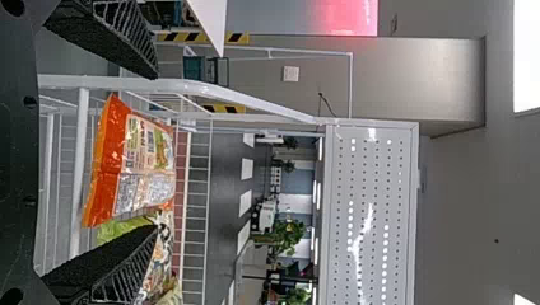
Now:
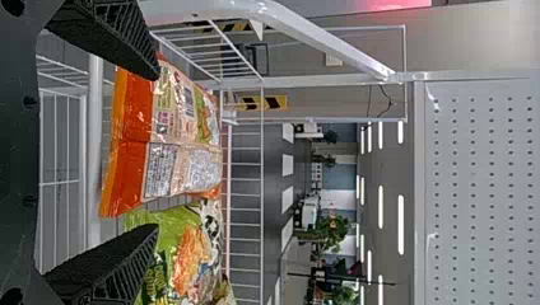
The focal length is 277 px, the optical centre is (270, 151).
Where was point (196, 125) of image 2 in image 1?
[155, 157]
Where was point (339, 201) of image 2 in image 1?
[296, 205]
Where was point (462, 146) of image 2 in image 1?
[357, 175]
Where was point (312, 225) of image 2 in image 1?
[269, 229]
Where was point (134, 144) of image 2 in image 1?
[109, 175]
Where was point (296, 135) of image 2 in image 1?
[256, 140]
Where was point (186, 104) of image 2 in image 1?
[148, 144]
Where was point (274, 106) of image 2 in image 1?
[233, 111]
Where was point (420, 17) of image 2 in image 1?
[366, 45]
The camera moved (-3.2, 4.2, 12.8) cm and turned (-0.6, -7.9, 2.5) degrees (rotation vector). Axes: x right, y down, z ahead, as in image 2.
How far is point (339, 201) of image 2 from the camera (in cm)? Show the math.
Match in image 1: (296, 205)
Lens distortion: small
Corrected for the turn = (296, 205) rotated by (0.6, 7.9, -2.5) degrees = (338, 201)
Shift in x = 338 - 339 = -1 px, too small to triangulate
Depth by eye: about 1063.2 cm
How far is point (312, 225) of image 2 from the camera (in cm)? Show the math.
Match in image 1: (269, 229)
Lens distortion: small
Corrected for the turn = (269, 229) rotated by (0.6, 7.9, -2.5) degrees = (311, 226)
Shift in x = 311 - 312 = -1 px, too small to triangulate
Depth by eye: about 849.6 cm
